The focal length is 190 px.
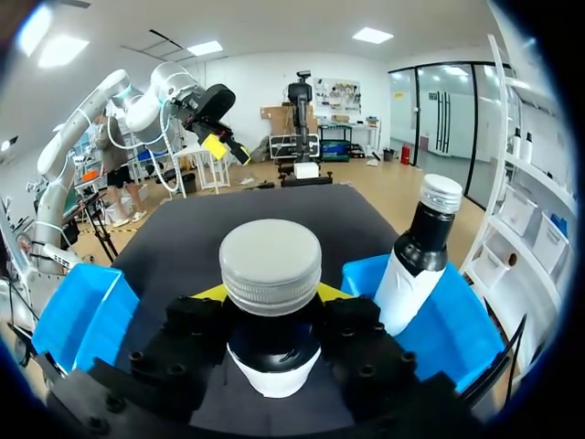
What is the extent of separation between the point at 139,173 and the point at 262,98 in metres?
3.22

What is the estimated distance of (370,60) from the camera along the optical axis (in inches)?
125.77

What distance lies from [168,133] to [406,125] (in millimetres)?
4757

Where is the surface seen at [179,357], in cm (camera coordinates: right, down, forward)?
(-3.6, 5.1, 4.7)

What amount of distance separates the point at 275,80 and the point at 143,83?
3.15m

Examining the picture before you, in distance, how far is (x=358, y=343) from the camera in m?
0.06

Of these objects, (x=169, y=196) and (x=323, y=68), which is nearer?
(x=169, y=196)

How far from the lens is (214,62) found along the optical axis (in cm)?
307.1

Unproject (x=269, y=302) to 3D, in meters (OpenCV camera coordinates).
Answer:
(-0.005, 0.034, 0.070)

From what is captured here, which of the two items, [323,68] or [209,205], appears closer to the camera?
[209,205]

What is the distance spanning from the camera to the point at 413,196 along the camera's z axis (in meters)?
2.24

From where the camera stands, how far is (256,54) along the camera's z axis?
309.4cm

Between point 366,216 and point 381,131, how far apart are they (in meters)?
4.76

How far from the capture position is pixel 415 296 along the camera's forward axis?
0.482 feet

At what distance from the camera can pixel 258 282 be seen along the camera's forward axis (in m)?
0.07

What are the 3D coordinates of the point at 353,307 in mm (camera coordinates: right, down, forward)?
(33, 43, 77)

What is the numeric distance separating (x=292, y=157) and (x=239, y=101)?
1.78 meters

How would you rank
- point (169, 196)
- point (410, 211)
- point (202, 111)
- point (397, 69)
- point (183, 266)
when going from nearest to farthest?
1. point (202, 111)
2. point (183, 266)
3. point (410, 211)
4. point (169, 196)
5. point (397, 69)

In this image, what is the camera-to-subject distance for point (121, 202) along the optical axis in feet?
6.68

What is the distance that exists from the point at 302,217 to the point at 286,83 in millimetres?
4123

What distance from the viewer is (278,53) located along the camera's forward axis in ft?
10.23

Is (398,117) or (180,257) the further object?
(398,117)

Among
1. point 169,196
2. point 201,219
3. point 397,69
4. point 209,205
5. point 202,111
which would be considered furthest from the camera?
point 397,69
